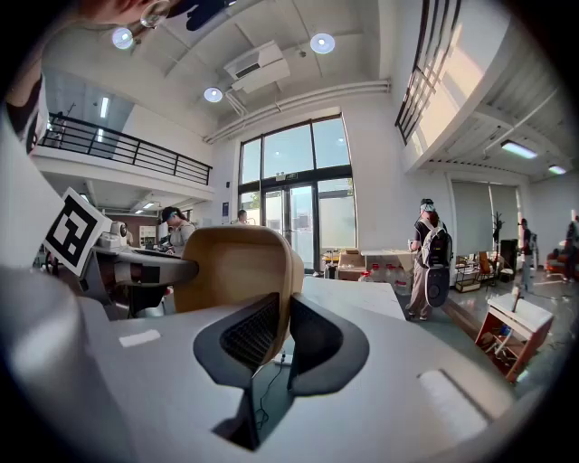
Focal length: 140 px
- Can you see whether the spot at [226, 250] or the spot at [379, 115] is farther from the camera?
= spot at [379, 115]
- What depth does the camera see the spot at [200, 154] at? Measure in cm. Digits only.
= 399
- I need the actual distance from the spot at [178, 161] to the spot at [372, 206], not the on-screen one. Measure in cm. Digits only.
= 543
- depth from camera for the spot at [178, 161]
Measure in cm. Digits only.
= 333
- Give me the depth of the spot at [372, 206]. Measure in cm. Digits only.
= 257
